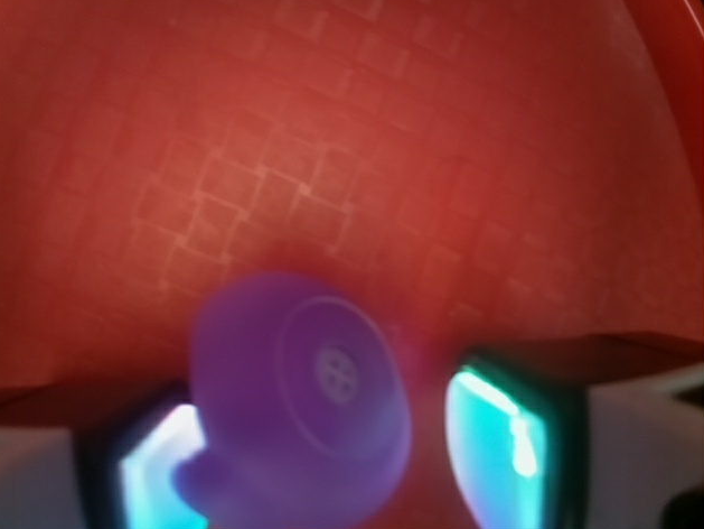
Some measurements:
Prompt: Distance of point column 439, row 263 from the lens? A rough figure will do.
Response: 3 inches

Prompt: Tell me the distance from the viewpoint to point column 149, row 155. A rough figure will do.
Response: 3 inches

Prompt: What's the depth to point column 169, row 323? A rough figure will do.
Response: 3 inches

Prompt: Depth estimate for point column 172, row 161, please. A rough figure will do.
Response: 3 inches

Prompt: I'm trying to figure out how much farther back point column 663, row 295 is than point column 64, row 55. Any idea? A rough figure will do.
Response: 1 inch

